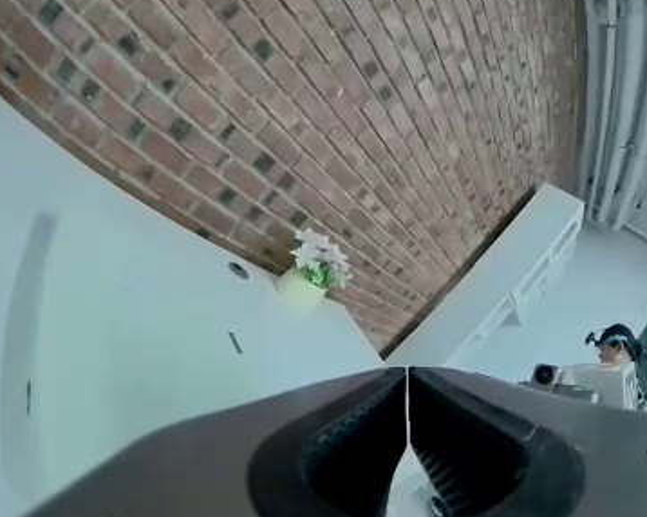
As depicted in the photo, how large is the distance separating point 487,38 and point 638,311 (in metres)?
2.464

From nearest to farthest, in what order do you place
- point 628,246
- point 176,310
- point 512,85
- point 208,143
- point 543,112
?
point 176,310
point 208,143
point 512,85
point 543,112
point 628,246

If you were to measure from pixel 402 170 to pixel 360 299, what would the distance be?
55.6 cm

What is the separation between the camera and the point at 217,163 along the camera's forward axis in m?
0.623

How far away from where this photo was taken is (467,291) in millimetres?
1255

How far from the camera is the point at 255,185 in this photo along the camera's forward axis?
0.689m

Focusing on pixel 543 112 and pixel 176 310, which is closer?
pixel 176 310

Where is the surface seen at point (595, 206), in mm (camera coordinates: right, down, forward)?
(2323, -422, 1566)

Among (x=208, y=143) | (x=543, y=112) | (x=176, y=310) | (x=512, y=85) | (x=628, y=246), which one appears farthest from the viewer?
(x=628, y=246)

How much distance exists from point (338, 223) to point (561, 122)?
1.393 m

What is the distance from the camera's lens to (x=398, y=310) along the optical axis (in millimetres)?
1313

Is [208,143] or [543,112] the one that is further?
[543,112]

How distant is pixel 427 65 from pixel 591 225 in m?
2.445

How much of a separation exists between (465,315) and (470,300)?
0.263 ft

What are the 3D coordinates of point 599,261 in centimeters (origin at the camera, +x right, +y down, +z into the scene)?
(235.7, 8.4, 158.9)

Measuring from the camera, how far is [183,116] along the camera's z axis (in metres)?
0.536

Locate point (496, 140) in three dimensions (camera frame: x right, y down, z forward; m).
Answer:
(0.689, -0.497, 0.902)

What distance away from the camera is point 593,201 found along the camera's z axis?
1533 mm

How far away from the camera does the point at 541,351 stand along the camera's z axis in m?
1.682

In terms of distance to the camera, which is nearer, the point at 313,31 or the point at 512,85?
the point at 313,31

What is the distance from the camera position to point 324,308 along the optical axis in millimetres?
898

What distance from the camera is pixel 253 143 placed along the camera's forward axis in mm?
626

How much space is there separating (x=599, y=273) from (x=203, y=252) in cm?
275.1
